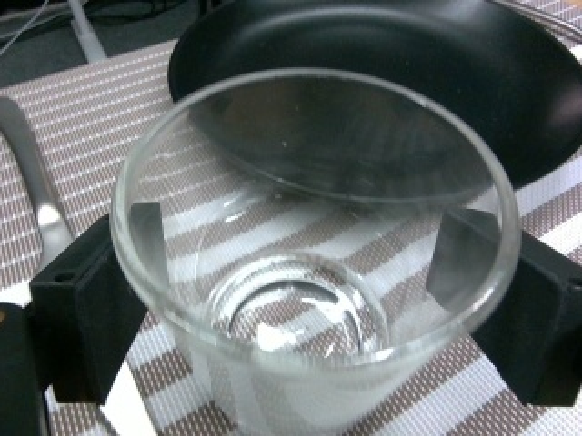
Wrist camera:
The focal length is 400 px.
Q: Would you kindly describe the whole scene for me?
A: A clear, empty glass stands on a striped brown and white woven mat, with a black gripper jaw on either side of it. Behind it is a round, dark dish or pan, and a metal utensil lies to the left. Some cables are visible in the background at the top left.
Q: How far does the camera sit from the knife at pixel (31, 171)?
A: 17.9 cm
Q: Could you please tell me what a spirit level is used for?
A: A spirit level is used to check whether a surface is perfectly horizontal or vertical.
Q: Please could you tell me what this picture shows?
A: It shows a close view of an empty clear glass between two black gripper jaws, on a striped mat with a dark round dish or pan behind it.
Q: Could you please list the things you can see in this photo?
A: I can see a clear glass, a round black dish or pan, a metal utensil that looks like a knife, a striped mat, some cables and two black gripper jaws.
